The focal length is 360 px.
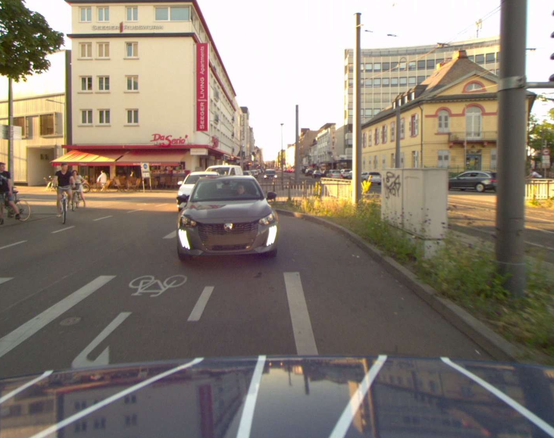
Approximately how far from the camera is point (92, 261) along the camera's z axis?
6731 millimetres

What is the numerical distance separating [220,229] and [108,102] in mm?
28445

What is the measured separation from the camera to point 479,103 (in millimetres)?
35993

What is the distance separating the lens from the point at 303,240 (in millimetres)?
8377

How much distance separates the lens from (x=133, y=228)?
33.7 feet

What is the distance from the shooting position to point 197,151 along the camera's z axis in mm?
28051

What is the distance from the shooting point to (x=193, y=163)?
29.6 m

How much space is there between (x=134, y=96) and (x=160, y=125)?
11.0ft

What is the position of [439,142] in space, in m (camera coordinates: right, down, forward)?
(17.03, -8.20, 37.52)

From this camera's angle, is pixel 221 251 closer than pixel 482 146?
Yes

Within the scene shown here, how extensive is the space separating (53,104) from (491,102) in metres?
41.5

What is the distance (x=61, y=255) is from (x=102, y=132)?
996 inches

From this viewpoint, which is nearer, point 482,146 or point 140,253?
point 140,253

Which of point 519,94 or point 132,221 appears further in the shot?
point 132,221

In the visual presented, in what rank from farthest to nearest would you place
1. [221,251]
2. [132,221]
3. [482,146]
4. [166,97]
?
[482,146], [166,97], [132,221], [221,251]

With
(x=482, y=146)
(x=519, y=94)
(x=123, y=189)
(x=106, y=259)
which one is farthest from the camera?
(x=482, y=146)

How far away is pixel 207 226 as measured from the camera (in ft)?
18.2

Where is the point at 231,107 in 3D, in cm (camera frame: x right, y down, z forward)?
(-811, -1964, 6053)

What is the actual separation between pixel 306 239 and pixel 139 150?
80.8ft

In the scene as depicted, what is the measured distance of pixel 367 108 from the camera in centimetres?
7432

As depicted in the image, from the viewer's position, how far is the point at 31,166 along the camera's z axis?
31817 millimetres

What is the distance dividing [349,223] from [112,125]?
25799mm

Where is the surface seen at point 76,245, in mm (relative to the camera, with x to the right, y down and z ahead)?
(-4698, 593, 8260)
